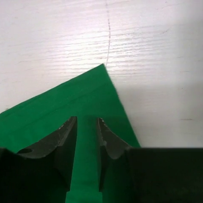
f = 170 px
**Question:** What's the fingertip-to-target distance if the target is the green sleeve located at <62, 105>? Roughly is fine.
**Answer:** about 2 in

